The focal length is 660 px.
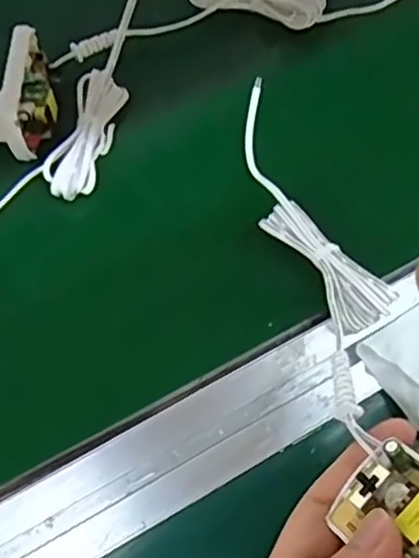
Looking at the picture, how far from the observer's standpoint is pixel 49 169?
0.330m

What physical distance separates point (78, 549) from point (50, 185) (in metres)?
0.171

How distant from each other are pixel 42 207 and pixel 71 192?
0.054 ft

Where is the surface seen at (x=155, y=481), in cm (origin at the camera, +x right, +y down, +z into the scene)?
(-2.3, 8.6, 27.8)

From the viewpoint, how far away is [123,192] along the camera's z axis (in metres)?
0.340

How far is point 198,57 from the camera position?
38.5 cm

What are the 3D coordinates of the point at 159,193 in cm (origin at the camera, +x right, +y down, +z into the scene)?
(-2.6, -4.4, 34.2)

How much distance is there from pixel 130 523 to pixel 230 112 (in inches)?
8.43

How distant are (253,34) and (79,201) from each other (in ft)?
0.502

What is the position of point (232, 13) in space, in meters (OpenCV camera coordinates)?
(0.014, -0.157, 0.394)

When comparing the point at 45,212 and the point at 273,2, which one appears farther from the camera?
the point at 273,2

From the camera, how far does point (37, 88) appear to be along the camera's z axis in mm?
331

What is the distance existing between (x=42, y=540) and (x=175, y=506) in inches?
2.23

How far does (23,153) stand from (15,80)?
1.40 inches

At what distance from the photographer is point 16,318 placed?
33.2 centimetres

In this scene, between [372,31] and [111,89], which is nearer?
[111,89]

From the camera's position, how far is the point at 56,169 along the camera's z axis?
33.1 cm

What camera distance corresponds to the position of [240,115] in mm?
357

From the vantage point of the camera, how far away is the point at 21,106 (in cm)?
32.8

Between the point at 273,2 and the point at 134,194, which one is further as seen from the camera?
the point at 273,2

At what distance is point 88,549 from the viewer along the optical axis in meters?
0.264
